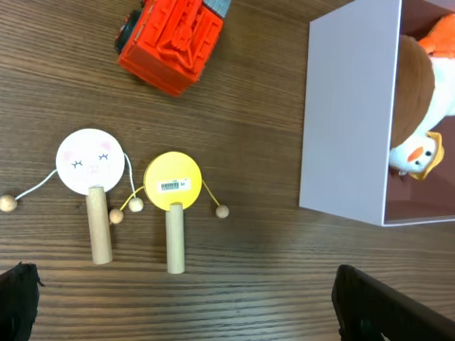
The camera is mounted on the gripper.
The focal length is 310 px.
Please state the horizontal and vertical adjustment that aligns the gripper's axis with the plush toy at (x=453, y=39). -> 24.4 centimeters right, 5.8 centimeters up
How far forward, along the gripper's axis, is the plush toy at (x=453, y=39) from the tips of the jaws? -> approximately 23.4 centimeters
